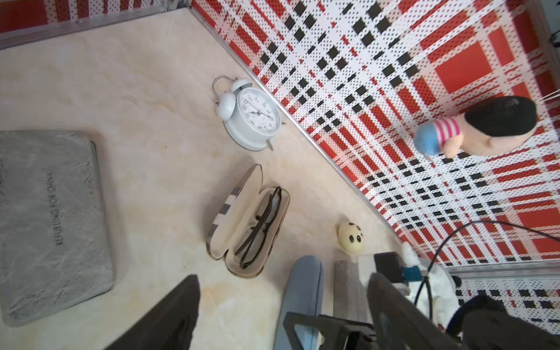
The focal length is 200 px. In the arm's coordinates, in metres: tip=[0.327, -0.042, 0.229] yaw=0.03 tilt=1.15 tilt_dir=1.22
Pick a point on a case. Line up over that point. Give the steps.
Case: pixel (238, 210)
Where the gripper would land: (167, 294)
Error right in the picture ≈ 0.069 m
Error up in the picture ≈ 0.109 m
Picture right, in the arm's axes = (cos(yaw), sin(yaw)) = (cos(0.03), sin(0.03)) = (1.000, 0.030)
Picture up, in the arm's axes = (-sin(yaw), cos(yaw)) = (-0.030, 1.000)
Move = error right × picture right + error up × picture up = 0.069 × (1.000, 0.030) + 0.109 × (-0.030, 1.000) = (0.066, 0.111) m
Target = tip + move = (0.327, -0.042) + (0.066, 0.111) = (0.393, 0.069) m
Distance to move = √(0.066² + 0.111²) = 0.129 m
Lined up before moving (within 0.02 m)? 0.129 ≥ 0.02, so no
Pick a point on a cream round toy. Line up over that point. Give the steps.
Cream round toy: pixel (351, 236)
Where the gripper would land: (167, 294)
Error right in the picture ≈ 0.354 m
Error up in the picture ≈ 0.112 m
Picture right, in the arm's axes = (cos(yaw), sin(yaw)) = (cos(0.03), sin(0.03)) = (1.000, 0.030)
Picture up, in the arm's axes = (-sin(yaw), cos(yaw)) = (-0.030, 1.000)
Move = error right × picture right + error up × picture up = 0.354 × (1.000, 0.030) + 0.112 × (-0.030, 1.000) = (0.351, 0.123) m
Target = tip + move = (0.327, -0.042) + (0.351, 0.123) = (0.678, 0.081) m
Distance to move = √(0.351² + 0.123²) = 0.372 m
Lined up before moving (within 0.02 m)? 0.372 ≥ 0.02, so no
